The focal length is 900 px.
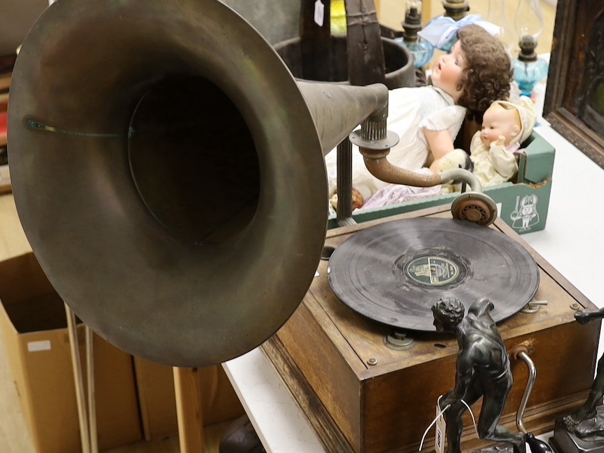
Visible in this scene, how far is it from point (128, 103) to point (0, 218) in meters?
2.24

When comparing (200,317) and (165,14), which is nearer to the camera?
(165,14)

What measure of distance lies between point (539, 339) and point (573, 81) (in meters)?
0.94

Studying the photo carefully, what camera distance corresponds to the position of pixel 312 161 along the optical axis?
100cm

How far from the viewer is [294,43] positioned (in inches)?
101

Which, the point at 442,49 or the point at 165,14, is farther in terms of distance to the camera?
the point at 442,49

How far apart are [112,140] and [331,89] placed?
338mm

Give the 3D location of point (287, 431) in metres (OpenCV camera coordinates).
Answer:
(-0.02, 0.33, 1.46)

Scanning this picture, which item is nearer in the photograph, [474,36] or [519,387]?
[519,387]

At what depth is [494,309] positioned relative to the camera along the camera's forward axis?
1303 millimetres

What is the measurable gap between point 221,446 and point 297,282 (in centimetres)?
95

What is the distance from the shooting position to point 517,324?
1333 mm

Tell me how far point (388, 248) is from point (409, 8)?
1.30 m

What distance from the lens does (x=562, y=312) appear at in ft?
4.47

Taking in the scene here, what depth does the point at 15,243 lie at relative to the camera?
3.23 m

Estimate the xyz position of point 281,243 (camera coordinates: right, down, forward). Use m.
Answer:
(-0.03, 0.02, 1.11)

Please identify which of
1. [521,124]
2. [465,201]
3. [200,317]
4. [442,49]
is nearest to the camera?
[200,317]

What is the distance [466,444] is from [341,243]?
0.40 metres

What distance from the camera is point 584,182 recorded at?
7.06 feet

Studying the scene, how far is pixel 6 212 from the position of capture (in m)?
3.41

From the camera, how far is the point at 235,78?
1030 mm

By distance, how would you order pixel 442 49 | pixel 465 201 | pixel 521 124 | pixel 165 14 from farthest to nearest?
pixel 442 49, pixel 521 124, pixel 465 201, pixel 165 14

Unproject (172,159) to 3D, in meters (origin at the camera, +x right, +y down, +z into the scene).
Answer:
(-0.20, -0.10, 1.39)
